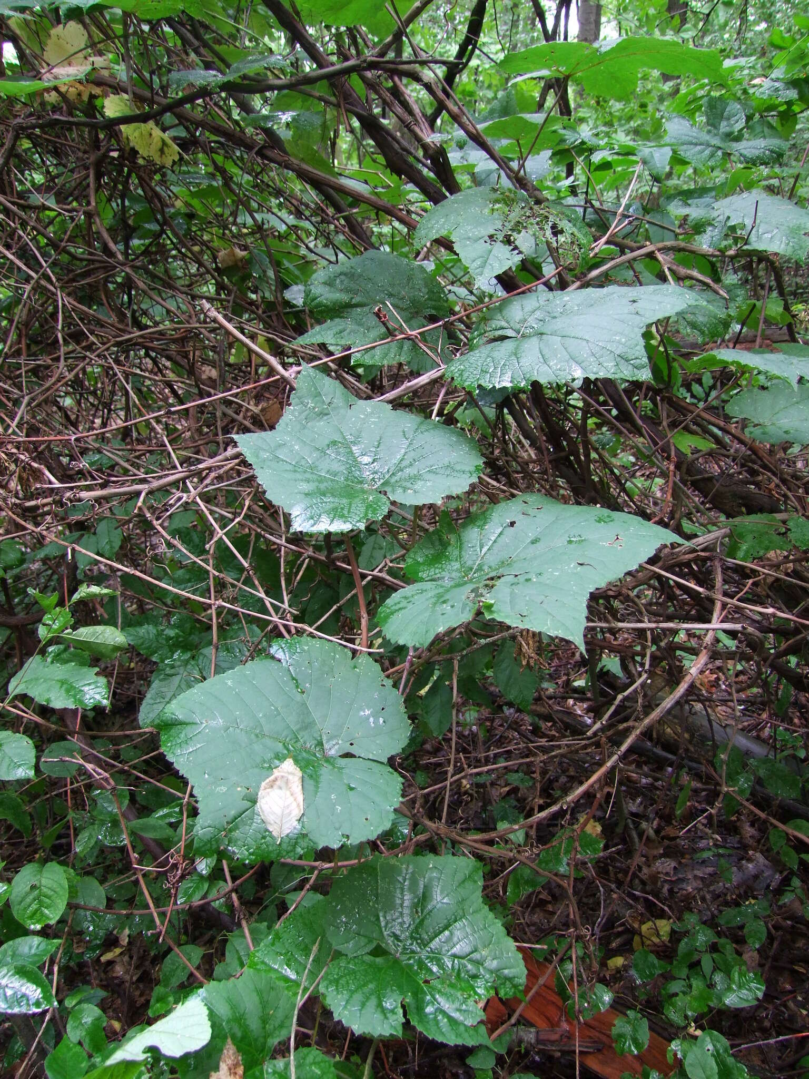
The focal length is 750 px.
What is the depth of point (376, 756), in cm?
48.5
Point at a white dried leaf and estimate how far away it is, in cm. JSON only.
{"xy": [282, 798], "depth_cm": 44.5}
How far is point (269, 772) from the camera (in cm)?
46.2
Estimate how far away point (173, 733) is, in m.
0.473
